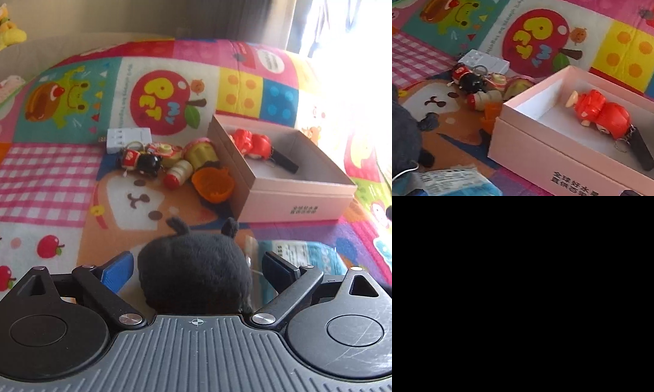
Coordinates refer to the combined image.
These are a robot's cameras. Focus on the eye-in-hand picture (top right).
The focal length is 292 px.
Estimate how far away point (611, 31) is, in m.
0.46
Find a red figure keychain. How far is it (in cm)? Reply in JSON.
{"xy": [600, 113], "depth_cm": 39.7}
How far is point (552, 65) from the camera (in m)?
0.49
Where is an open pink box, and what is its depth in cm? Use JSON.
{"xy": [557, 167], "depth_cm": 27.2}
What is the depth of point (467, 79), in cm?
41.8
